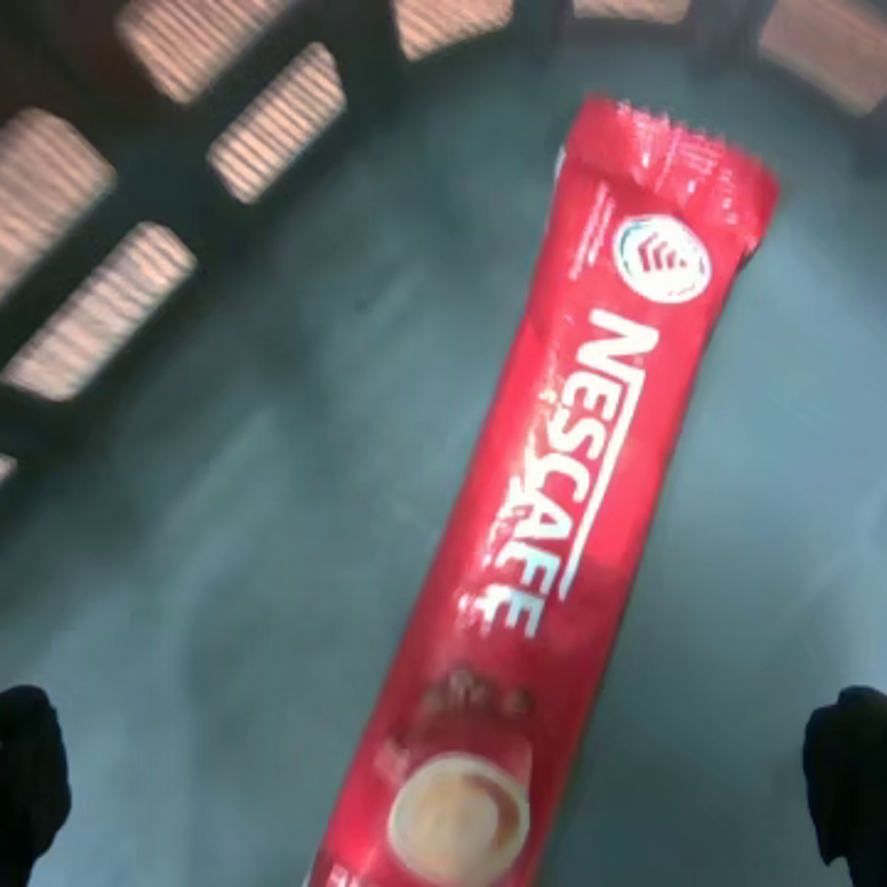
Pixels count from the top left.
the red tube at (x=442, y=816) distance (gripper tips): 0.021 m
